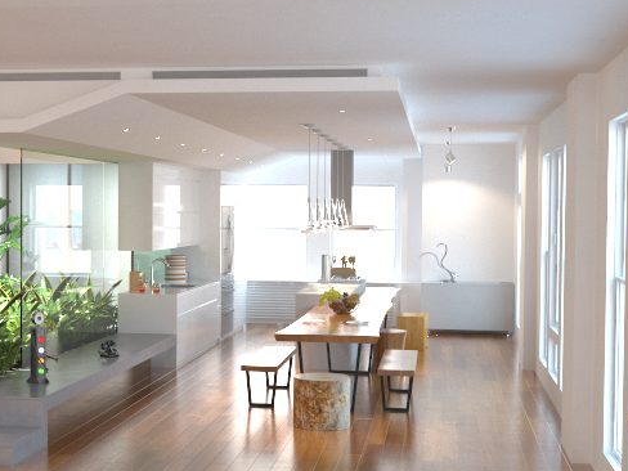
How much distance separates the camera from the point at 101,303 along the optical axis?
12.0 meters

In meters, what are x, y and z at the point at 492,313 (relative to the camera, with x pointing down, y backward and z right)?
(1.10, -16.24, 2.51)

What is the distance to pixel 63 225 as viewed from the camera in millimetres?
10747

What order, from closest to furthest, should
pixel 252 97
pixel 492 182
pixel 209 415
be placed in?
pixel 252 97 → pixel 209 415 → pixel 492 182

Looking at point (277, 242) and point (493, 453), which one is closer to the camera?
point (493, 453)

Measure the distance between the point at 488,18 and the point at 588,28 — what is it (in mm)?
654

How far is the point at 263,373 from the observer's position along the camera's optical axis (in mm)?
12156

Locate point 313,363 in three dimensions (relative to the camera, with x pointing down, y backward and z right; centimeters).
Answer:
(141, -1259, -1)

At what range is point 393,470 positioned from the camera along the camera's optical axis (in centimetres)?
773

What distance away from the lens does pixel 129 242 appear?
12.6 meters

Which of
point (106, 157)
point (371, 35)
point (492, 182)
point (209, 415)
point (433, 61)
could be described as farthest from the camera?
point (492, 182)

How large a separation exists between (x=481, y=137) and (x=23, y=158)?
22.8 ft

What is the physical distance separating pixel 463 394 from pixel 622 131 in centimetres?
427

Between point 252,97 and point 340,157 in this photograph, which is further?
point 340,157

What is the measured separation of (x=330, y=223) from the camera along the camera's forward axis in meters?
11.7

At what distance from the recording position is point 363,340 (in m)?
9.58

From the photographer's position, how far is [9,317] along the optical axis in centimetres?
1008

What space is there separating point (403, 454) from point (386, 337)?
4.04 meters

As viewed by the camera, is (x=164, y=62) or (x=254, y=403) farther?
(x=254, y=403)

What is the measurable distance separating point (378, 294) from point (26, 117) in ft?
24.3

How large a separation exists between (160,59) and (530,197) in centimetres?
643

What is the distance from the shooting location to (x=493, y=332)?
16.6 m

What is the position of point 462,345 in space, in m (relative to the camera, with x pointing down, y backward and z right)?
(1.44, -14.99, 1.93)
